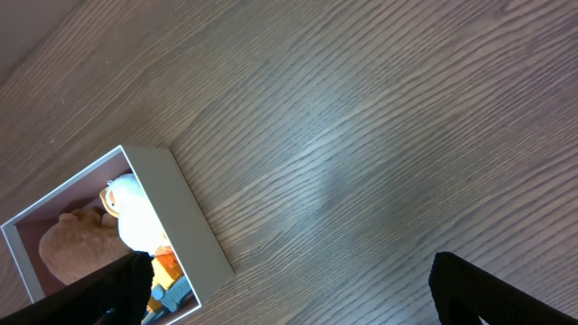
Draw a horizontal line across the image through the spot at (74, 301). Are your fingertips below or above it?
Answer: In the image, the fingertips are above the spot at (74, 301).
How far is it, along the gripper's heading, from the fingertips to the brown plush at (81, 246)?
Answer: Approximately 7.6 inches.
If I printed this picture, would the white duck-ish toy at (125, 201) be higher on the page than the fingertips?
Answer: Yes.
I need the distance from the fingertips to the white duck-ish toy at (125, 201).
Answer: Roughly 12.1 inches.
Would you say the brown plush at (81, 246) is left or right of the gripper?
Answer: Left, no doubt.
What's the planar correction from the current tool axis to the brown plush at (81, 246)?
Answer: Move 9.4 inches to the left and 6.3 inches down.
